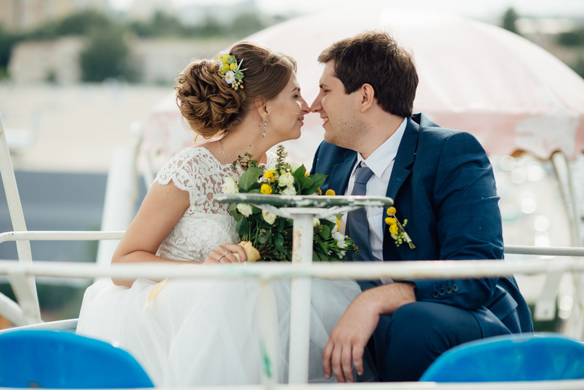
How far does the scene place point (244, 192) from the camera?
88.5 inches

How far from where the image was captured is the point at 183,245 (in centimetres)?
273

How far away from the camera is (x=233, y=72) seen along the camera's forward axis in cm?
294

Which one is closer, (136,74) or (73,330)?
(73,330)

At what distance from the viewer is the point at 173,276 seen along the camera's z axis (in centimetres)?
132

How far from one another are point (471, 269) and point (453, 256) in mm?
939

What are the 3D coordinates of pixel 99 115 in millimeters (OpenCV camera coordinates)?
(-16133, -6641, 51094)

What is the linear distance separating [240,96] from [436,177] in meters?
1.05

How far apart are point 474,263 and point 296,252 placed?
515 mm

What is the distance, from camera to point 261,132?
3045mm

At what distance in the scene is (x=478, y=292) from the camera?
218cm

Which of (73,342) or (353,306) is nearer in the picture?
(73,342)

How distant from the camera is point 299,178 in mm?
2316

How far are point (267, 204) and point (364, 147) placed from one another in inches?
50.7

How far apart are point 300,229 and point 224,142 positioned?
1.42 metres

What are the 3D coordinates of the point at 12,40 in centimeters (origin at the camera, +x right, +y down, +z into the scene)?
(-2798, -1551, 6109)

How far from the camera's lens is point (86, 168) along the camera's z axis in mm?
42594

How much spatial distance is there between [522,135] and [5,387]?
4392mm

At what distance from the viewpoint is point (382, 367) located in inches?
85.0

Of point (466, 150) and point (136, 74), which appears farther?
point (136, 74)

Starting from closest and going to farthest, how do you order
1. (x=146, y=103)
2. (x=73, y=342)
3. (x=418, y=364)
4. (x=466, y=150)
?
(x=73, y=342) → (x=418, y=364) → (x=466, y=150) → (x=146, y=103)

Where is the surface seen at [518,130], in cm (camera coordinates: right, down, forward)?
(185, -52, 498)

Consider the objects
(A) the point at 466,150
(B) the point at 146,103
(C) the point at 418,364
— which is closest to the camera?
(C) the point at 418,364
